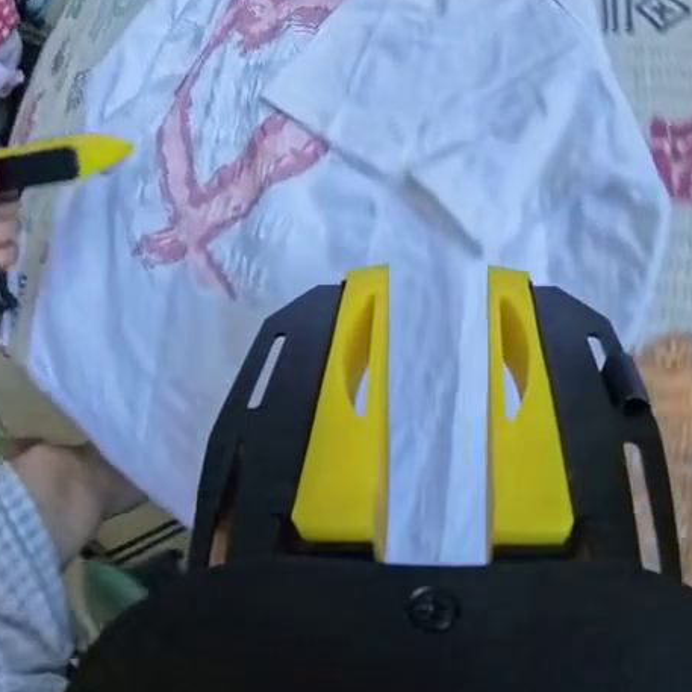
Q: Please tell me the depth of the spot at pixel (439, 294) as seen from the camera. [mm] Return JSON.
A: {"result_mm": 259}
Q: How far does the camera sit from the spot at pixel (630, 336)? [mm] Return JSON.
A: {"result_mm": 205}
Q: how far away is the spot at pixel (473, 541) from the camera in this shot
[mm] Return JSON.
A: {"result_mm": 261}
